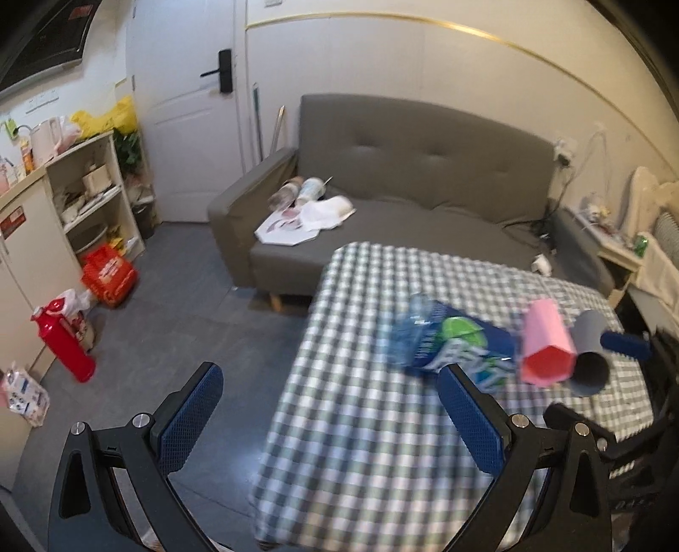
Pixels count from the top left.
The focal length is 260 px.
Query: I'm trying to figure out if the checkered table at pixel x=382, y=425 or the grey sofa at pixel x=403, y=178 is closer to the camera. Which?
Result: The checkered table
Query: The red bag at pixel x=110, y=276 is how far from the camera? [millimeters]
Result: 913 millimeters
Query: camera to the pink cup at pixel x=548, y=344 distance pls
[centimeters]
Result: 18.4 centimeters
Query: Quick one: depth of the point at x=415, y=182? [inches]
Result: 37.8 inches
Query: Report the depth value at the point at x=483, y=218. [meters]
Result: 0.953 meters
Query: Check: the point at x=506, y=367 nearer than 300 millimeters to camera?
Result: Yep
